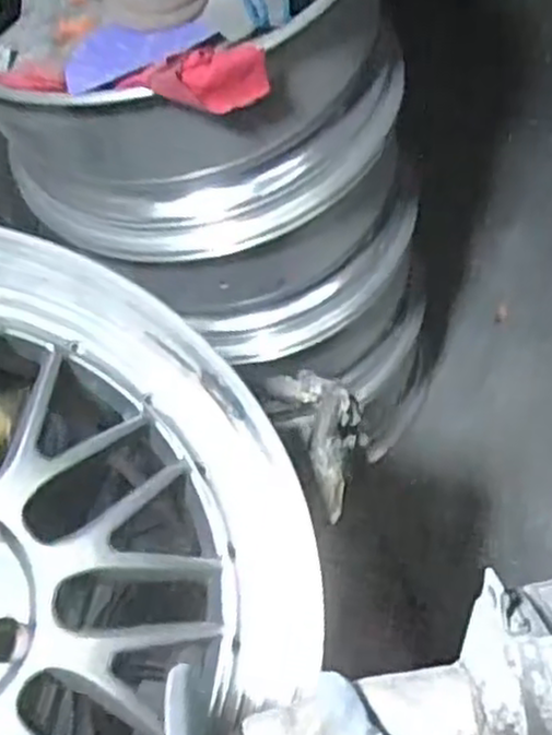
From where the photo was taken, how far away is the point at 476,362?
139.4 cm

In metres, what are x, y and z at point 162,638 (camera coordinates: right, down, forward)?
(-0.075, 0.181, 0.549)

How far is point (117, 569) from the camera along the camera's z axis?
557mm

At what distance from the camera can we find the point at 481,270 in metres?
1.634

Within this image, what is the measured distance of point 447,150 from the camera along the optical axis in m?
1.721

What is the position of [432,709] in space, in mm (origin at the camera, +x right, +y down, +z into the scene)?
(90, 196, 459)

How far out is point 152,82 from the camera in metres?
0.728

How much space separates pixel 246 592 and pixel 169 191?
0.463m

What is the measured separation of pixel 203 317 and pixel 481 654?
2.146 ft

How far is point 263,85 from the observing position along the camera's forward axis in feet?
2.439

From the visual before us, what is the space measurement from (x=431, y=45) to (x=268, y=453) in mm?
1365

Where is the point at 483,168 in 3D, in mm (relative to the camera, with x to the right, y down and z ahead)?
(442, -421, 1720)

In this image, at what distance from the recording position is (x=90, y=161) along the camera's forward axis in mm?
850

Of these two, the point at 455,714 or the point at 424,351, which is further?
the point at 424,351

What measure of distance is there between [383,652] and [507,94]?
117.7 centimetres

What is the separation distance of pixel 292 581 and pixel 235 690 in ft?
0.272

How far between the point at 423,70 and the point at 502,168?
26.4 centimetres

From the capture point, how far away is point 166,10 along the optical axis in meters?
0.806

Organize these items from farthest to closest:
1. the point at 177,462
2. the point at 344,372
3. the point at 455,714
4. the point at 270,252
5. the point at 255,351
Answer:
1. the point at 344,372
2. the point at 255,351
3. the point at 270,252
4. the point at 177,462
5. the point at 455,714

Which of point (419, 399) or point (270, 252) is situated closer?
point (270, 252)

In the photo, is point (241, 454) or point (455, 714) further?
point (241, 454)

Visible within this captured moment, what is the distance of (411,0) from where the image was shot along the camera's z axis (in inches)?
65.54

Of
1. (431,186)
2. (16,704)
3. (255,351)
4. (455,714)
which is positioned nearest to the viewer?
(455,714)
